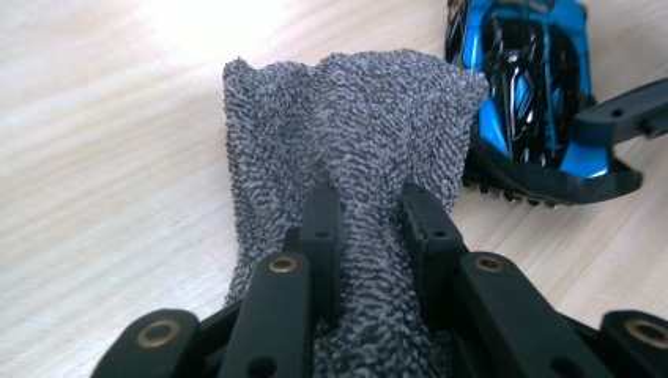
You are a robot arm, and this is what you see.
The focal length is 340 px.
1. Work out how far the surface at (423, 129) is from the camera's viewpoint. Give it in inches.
3.8 in
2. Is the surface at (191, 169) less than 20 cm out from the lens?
yep
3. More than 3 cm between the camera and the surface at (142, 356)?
yep
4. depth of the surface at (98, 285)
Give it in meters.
0.115 m
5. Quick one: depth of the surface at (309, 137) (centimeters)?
9.1 cm
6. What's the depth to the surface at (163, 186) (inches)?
5.2 in
